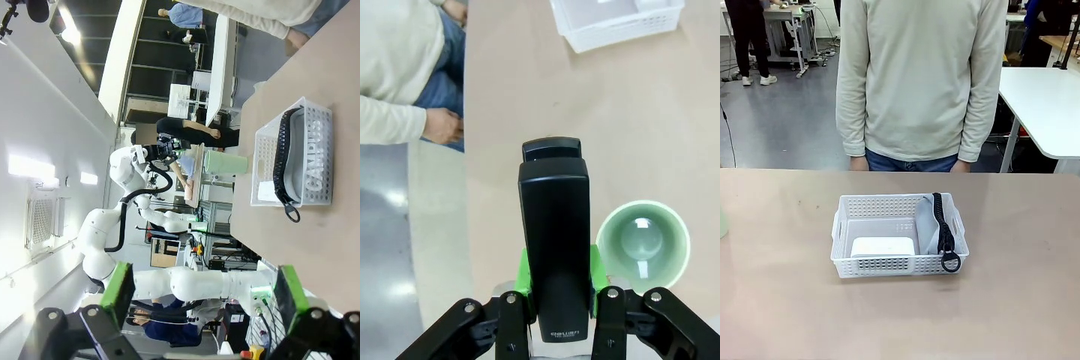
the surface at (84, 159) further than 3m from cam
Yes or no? Yes
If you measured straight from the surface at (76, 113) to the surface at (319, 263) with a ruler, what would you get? About 5.35m
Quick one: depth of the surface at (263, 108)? About 1.22m
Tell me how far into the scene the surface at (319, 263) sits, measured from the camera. About 0.59m
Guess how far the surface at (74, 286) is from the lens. About 4.82m
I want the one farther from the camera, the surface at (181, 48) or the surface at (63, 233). The surface at (181, 48)
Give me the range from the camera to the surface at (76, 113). About 5.11m
